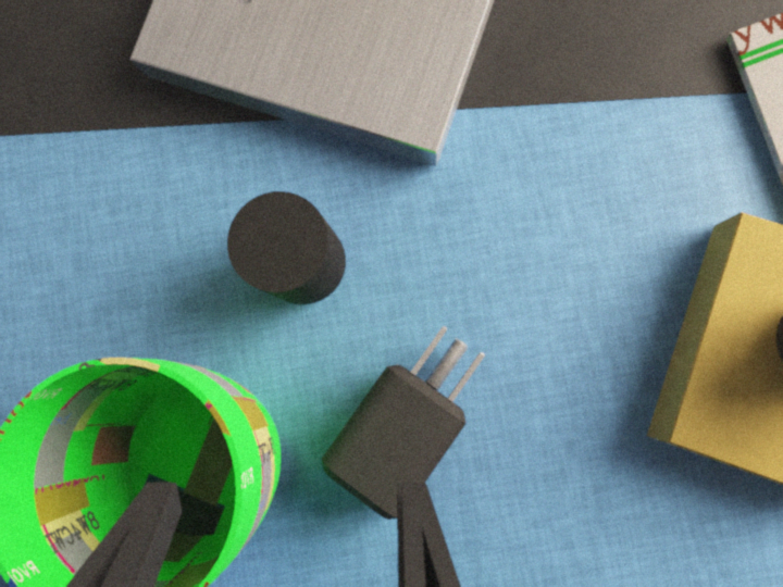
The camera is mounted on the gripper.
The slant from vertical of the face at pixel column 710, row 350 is 90°.
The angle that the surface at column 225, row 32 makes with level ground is 0°.
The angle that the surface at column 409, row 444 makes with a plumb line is 90°.
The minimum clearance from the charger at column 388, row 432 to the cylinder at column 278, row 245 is 1.2 inches.
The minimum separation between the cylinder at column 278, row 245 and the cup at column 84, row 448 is 1.0 inches.
